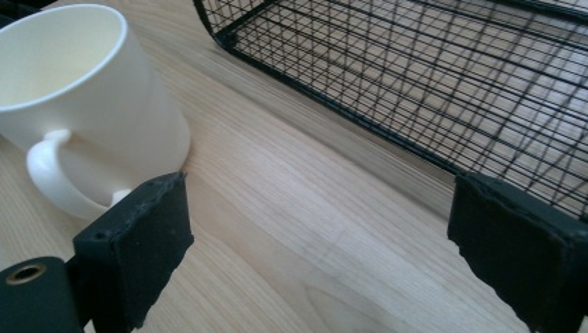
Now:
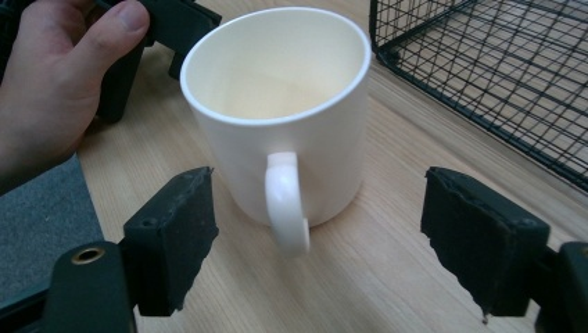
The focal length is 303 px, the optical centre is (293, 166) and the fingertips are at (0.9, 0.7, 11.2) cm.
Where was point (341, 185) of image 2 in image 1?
[153, 155]
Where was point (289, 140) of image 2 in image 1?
[59, 119]
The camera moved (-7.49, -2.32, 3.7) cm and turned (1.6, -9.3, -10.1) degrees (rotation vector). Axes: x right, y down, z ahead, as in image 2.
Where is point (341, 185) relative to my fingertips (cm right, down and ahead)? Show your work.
In image 1: (153, 155)
Lens distortion: small
Corrected for the turn = (153, 155) rotated by (-1.6, 9.3, 10.1) degrees = (212, 145)
Shift in x = 212 - 341 = -129 px
Pixels from centre = 212 - 293 = -81 px
Depth = (focal length · move right - pixels from centre · move ahead) / shift = (303 · (-7.49) - (-81) · 3.7) / (-129) = (-2269.47 - (-299.7)) / (-129) = -1969.77 / (-129) = 15.3 cm
Right of the camera = (x - centre x) · depth / focal length = (341 - 293) · 15.3 / 303 = 2.4 cm
Down from the camera = (y - centre y) · depth / focal length = (185 - 166) · 15.3 / 303 = 1.0 cm
Offset = (right, down, depth) - fingertips = (2.4, 1.0, 15.3) - (0.9, 0.7, 11.2) = (1.5, 0.3, 4.1) cm
Between the fingers? no
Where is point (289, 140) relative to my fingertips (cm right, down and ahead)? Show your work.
In image 1: (59, 119)
Lens distortion: small
Corrected for the turn = (59, 119) rotated by (-1.6, 9.3, 10.1) degrees = (140, 100)
Shift in x = 140 - 289 = -149 px
Pixels from centre = 140 - 293 = -153 px
Depth = (focal length · move right - pixels from centre · move ahead) / shift = (303 · (-7.49) - (-153) · 3.7) / (-149) = (-2269.47 - (-566.1)) / (-149) = -1703.37 / (-149) = 11.4 cm
Right of the camera = (x - centre x) · depth / focal length = (289 - 293) · 11.4 / 303 = -0.2 cm
Down from the camera = (y - centre y) · depth / focal length = (140 - 166) · 11.4 / 303 = -1.0 cm
Offset = (right, down, depth) - fingertips = (-0.2, -1.0, 11.4) - (0.9, 0.7, 11.2) = (-1.1, -1.7, 0.2) cm
Between the fingers? maybe
